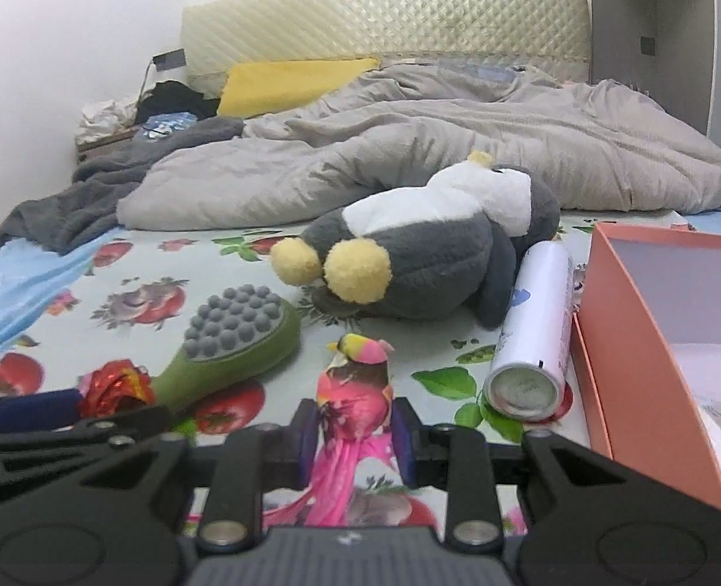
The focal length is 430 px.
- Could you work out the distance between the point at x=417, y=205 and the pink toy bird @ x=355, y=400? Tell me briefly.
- approx 26.8 cm
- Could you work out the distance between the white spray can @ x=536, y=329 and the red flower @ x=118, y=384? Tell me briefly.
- approx 28.2 cm
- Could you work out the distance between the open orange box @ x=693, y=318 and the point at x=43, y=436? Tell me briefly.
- approx 47.9 cm
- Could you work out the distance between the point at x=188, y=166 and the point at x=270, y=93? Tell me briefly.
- approx 96.5 cm
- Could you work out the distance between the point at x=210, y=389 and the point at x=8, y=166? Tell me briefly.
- approx 156.3 cm
